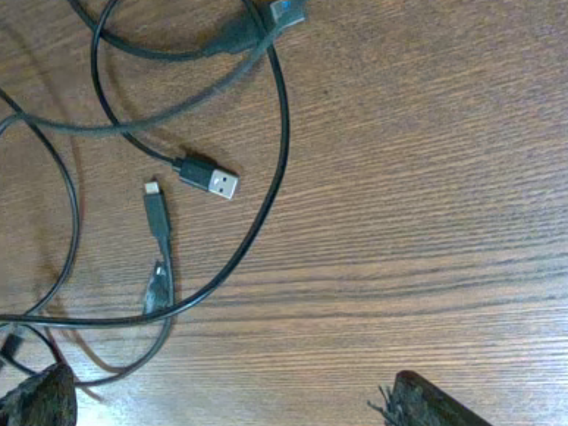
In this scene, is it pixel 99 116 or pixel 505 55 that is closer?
pixel 505 55

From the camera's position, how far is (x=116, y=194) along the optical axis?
0.269m

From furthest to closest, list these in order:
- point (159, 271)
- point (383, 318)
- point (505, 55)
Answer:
1. point (159, 271)
2. point (383, 318)
3. point (505, 55)

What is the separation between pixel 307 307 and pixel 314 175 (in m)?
0.070

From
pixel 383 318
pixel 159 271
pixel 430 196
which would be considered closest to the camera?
pixel 430 196

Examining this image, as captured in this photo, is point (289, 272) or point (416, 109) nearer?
point (416, 109)

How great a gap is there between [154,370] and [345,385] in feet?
0.395

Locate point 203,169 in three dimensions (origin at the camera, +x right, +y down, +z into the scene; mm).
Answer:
(-42, -22, 242)

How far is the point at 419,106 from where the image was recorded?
21.2 cm

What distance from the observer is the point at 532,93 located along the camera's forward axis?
0.199m

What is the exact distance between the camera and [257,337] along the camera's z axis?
0.869 ft

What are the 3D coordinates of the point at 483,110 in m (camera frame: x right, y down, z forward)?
(0.082, -0.042, 0.206)

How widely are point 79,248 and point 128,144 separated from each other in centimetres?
7.8

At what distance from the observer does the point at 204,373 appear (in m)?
0.282

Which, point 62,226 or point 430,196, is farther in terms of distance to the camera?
point 62,226

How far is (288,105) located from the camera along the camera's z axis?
8.95 inches

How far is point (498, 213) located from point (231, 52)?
5.57 inches

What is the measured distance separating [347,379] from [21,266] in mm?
223

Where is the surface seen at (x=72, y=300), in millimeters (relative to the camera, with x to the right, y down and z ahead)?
(-139, 57, 299)

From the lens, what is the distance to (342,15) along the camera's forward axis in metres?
0.211

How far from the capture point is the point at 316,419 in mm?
268

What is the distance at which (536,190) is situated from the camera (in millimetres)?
208

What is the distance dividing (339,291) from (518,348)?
84 millimetres
